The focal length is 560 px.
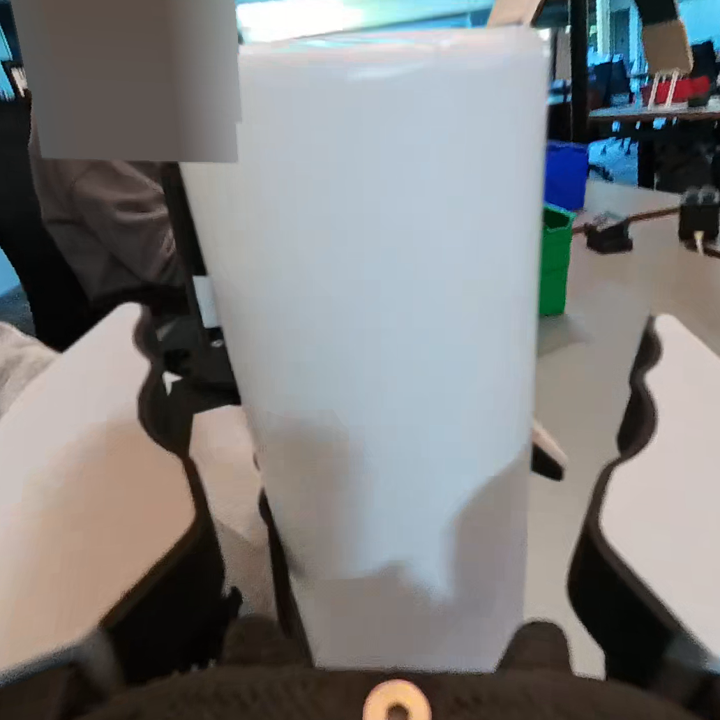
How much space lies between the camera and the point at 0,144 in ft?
3.718

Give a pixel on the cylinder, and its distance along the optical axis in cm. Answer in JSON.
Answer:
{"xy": [383, 275], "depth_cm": 10.1}

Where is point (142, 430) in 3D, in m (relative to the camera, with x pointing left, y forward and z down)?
(0.033, 0.091, 0.010)

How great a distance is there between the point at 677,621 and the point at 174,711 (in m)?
0.053

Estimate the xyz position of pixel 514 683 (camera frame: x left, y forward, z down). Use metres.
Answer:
(-0.015, 0.054, 0.030)

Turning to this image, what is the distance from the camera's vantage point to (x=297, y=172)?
0.305 ft

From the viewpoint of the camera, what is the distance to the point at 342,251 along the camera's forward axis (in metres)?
0.099

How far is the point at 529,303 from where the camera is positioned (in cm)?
11.7

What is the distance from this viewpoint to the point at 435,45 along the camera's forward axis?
8.5 cm

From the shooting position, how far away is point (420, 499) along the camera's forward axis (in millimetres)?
123

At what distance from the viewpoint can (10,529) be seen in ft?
0.250

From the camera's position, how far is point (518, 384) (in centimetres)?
12.2
